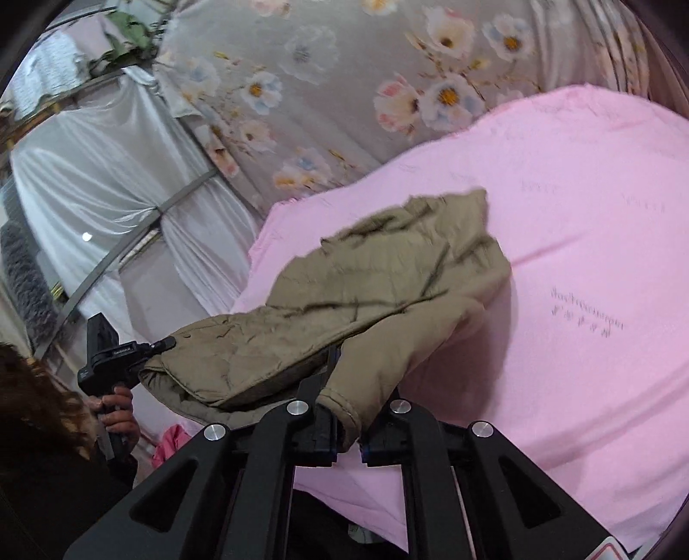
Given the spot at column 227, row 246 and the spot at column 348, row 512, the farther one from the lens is the spot at column 227, row 246.
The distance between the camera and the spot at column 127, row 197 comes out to 62.8 cm.
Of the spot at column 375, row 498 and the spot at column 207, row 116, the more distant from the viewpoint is the spot at column 207, row 116.
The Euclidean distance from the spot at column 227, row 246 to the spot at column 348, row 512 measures 97.0 cm.
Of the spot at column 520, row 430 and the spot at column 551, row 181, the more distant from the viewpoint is the spot at column 551, row 181.
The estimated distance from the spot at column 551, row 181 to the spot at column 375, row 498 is 55.4 cm.
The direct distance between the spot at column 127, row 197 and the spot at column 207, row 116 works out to 46.5 cm.
